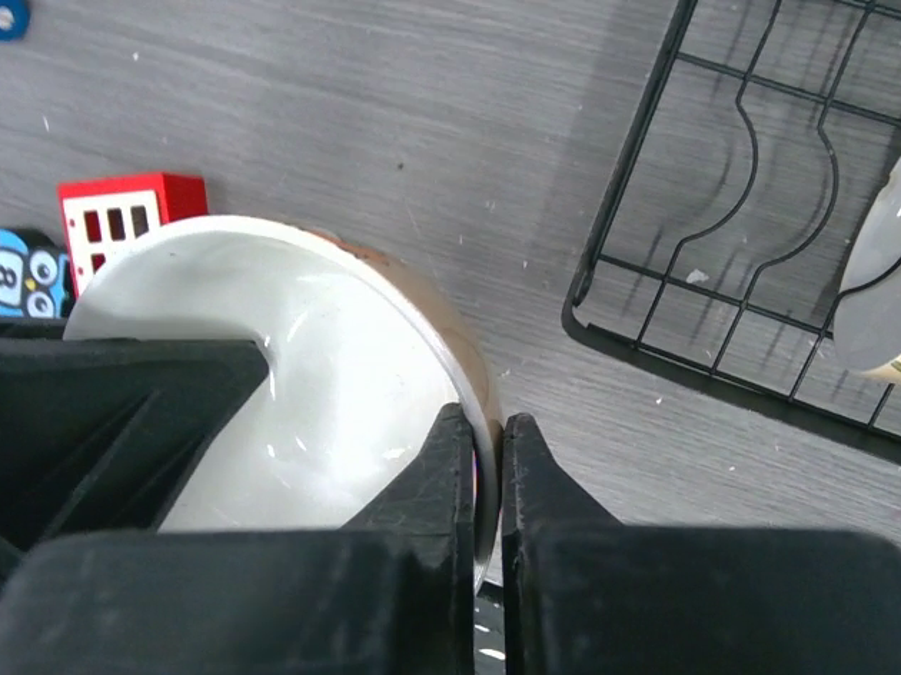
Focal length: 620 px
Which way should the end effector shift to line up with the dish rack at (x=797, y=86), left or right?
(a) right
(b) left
(a)

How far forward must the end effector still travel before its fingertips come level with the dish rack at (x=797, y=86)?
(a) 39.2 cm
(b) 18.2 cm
(b)

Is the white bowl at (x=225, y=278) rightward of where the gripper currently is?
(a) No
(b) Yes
(a)

